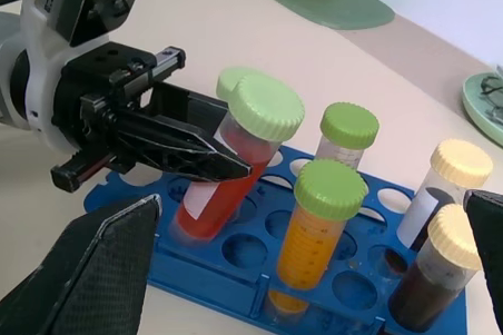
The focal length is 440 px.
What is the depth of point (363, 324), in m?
0.254
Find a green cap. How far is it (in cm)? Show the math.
Position in the image: (331, 191)
Edges: (299, 176), (361, 204)
Size in pixels = √((361 − 299)² + (204 − 176)²) = 68 px
True size ≈ 3.2 cm
Depth = focal length × true size / size in pixels = 440 × 3.2 / 68 = 20.7 cm
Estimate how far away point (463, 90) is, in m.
0.559
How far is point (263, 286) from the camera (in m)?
0.252
